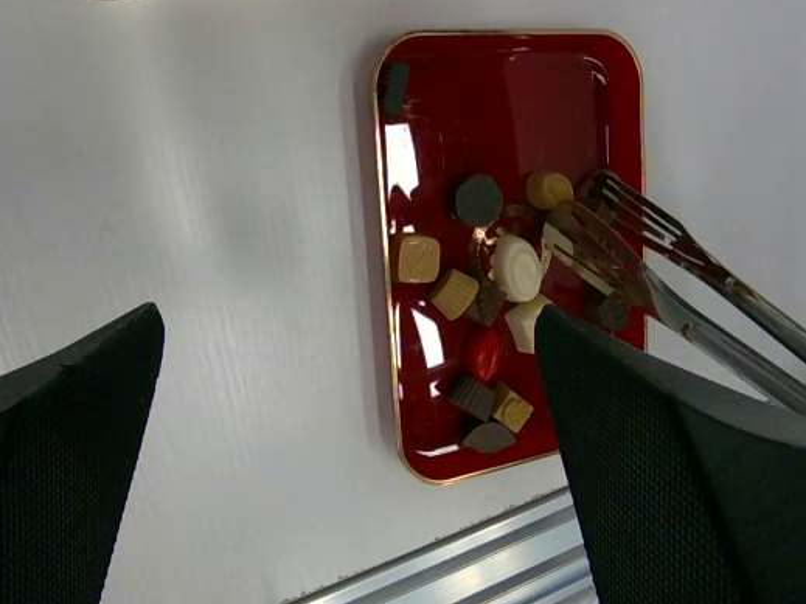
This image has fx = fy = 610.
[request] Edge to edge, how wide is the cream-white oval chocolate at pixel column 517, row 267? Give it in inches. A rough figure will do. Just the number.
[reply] 1
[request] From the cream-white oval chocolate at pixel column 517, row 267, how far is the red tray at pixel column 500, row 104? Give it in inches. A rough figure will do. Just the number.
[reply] 4
